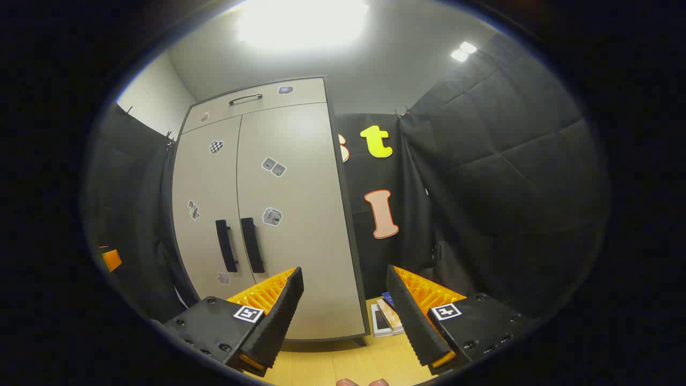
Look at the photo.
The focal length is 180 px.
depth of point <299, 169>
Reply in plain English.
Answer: The estimated depth of point <299, 169> from the camera is 39.0cm.
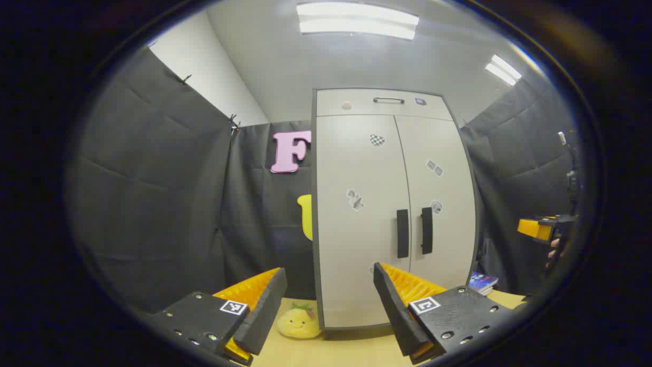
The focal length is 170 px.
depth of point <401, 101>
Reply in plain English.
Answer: The estimated depth of point <401, 101> from the camera is 50.1cm.
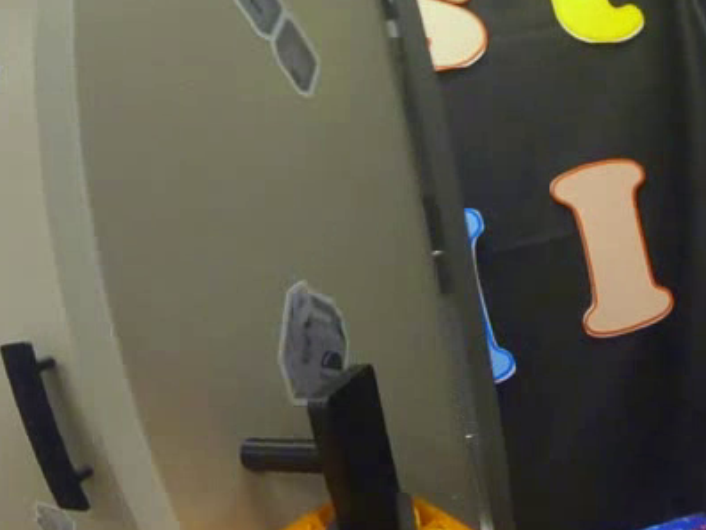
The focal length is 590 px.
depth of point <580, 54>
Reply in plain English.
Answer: The estimated depth of point <580, 54> from the camera is 86.5cm.
